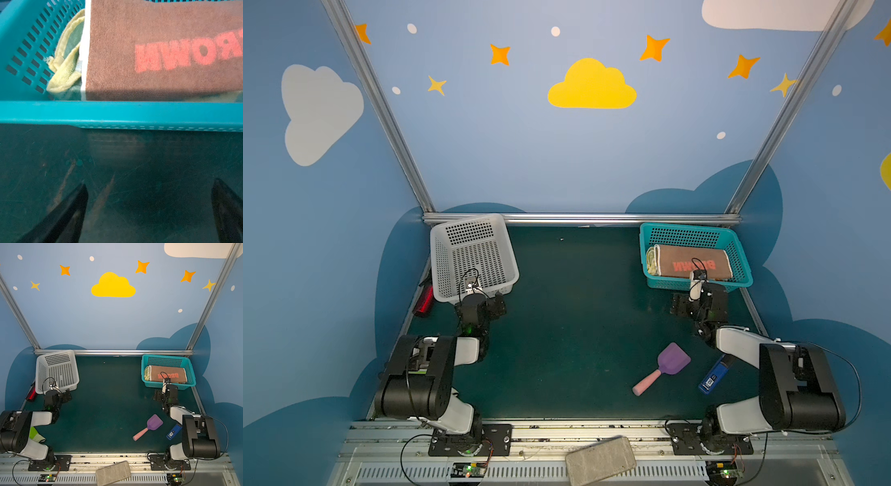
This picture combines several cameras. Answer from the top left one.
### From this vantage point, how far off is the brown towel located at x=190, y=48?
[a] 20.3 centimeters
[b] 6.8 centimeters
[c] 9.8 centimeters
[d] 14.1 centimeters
d

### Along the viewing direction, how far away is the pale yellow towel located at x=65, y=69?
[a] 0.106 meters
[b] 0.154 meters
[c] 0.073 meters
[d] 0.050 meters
b

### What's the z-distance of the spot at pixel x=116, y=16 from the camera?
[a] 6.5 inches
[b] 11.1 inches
a

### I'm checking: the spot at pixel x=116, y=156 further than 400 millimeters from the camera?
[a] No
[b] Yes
a

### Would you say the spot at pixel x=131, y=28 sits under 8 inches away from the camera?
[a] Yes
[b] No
a

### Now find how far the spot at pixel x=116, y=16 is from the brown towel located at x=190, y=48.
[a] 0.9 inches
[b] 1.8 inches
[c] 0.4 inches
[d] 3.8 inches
d

